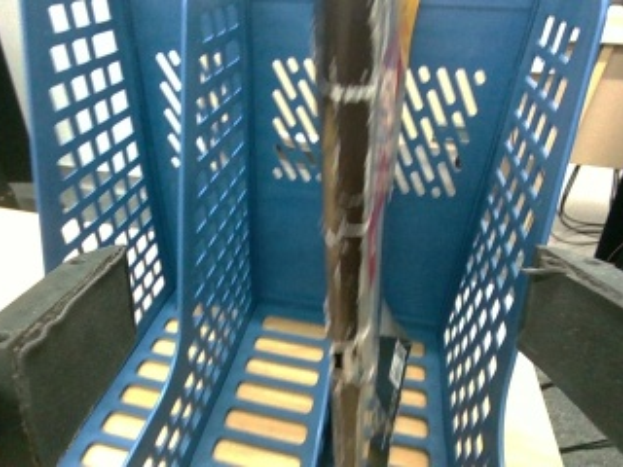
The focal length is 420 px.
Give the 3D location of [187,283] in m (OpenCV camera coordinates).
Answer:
(-0.067, 0.027, 0.224)

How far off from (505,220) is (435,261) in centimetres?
9.1

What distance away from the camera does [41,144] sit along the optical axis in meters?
0.213

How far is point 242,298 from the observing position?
1.099ft

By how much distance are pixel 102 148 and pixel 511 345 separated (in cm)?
26.0

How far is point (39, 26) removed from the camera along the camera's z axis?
20.1cm

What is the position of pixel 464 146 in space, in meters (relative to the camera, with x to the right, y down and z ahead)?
(0.098, -0.056, 0.279)

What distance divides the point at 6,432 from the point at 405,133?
0.866ft

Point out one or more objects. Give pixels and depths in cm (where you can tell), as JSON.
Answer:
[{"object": "rack", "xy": [209, 183], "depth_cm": 23.4}, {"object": "book", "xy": [353, 195]}]

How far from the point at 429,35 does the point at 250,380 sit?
26.5 centimetres

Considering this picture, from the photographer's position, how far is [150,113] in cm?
30.2

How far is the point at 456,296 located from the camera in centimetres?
32.3

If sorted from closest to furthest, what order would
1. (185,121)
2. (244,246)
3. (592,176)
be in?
(185,121) < (244,246) < (592,176)

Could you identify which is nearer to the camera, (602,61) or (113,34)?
(113,34)

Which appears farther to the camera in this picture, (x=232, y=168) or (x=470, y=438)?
(x=232, y=168)

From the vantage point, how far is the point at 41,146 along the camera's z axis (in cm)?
21.3

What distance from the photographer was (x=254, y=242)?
13.59 inches

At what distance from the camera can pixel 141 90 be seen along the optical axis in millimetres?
290
